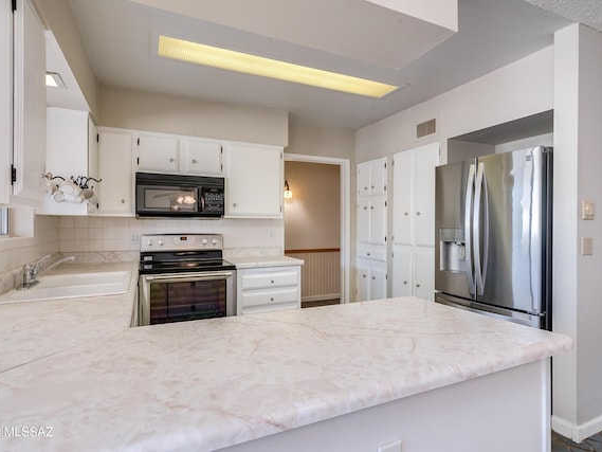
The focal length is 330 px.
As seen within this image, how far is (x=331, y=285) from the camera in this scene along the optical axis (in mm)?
5653

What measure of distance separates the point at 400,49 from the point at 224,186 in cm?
222

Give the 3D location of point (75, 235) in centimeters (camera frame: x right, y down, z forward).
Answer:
(-205, 9, 300)

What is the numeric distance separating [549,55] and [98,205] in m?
3.68

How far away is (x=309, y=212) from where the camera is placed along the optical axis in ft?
18.6

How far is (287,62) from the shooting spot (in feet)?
8.41

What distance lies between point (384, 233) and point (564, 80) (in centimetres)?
210

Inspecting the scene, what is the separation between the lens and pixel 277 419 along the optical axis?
588 millimetres

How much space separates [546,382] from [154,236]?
312cm

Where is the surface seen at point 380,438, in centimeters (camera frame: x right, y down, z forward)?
(19, 50, 78)

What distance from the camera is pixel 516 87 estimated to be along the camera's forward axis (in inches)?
98.7

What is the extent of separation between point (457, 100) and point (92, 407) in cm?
334

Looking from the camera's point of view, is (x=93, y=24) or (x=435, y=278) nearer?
(x=93, y=24)

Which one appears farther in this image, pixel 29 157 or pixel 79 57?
pixel 79 57

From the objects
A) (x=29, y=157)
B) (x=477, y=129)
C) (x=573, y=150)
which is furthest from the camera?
(x=477, y=129)

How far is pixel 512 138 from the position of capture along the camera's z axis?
3.06 m

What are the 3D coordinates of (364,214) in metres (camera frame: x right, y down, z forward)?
(0.80, -0.15, 4.15)

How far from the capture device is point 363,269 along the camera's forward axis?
422 centimetres

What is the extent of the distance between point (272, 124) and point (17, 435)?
134 inches

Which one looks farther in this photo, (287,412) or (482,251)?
(482,251)

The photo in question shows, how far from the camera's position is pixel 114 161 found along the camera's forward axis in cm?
294

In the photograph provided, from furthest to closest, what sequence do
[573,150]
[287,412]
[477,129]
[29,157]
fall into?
1. [477,129]
2. [573,150]
3. [29,157]
4. [287,412]

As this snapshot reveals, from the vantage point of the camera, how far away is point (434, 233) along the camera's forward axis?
9.98 ft
